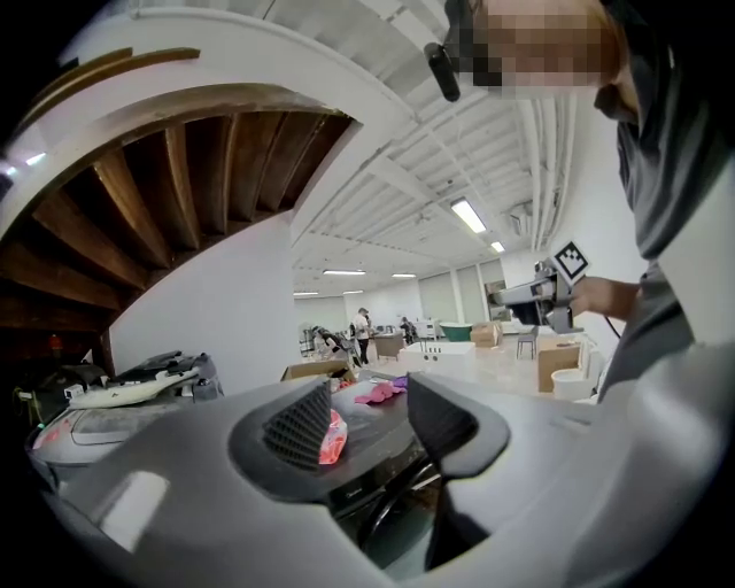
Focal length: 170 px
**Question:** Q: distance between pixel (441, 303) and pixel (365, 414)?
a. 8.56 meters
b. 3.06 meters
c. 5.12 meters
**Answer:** c.

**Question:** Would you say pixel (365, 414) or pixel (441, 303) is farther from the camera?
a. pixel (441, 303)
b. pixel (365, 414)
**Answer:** a.

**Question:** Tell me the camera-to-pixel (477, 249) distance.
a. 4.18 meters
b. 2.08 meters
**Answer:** a.

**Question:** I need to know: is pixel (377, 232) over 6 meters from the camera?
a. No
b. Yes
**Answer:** a.

